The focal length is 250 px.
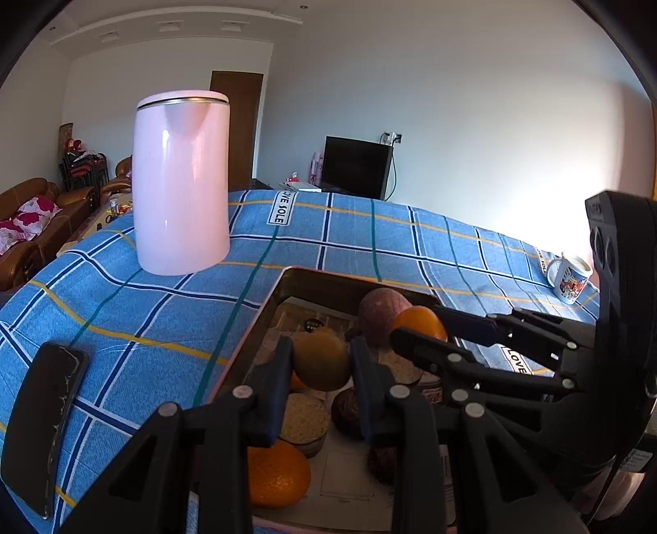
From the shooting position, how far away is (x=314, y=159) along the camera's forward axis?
7.464 ft

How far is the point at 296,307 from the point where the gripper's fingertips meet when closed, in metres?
0.115

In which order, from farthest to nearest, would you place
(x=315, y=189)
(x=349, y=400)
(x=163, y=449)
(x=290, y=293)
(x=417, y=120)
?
1. (x=315, y=189)
2. (x=417, y=120)
3. (x=290, y=293)
4. (x=349, y=400)
5. (x=163, y=449)

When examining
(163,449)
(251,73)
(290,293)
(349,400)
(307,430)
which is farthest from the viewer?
(251,73)

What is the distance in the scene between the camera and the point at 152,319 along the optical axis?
0.645 feet

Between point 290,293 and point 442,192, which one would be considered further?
point 442,192

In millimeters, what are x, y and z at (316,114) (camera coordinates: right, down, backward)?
(-51, -1807, -2299)

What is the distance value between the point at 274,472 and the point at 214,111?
312mm

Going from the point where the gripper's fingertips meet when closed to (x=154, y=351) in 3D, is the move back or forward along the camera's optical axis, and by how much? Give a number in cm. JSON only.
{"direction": "forward", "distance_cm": 3.5}

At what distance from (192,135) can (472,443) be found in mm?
306

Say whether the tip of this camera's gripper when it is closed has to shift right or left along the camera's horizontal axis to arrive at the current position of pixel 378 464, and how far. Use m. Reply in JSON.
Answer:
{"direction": "right", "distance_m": 0.033}

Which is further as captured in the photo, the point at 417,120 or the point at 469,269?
the point at 417,120

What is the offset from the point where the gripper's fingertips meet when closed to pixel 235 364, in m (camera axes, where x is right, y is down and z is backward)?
(-0.050, 0.013, -0.003)

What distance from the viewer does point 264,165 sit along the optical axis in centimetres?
372.7

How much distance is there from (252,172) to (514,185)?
4110 millimetres

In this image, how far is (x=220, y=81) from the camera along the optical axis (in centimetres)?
283.3

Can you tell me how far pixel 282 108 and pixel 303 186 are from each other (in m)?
1.756

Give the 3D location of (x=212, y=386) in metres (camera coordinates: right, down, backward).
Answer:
(-0.077, 0.074, -0.155)

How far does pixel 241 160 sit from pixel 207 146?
14.108ft

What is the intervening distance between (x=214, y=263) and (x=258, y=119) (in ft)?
14.380

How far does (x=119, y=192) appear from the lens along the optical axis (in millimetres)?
2184

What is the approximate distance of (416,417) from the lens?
6.1cm

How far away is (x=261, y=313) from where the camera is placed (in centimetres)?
17.2

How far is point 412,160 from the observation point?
1503 millimetres

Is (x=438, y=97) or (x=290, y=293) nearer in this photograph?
(x=290, y=293)

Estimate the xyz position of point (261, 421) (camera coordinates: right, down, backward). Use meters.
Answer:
(-0.018, 0.042, -0.066)

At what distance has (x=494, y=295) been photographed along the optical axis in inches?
13.23
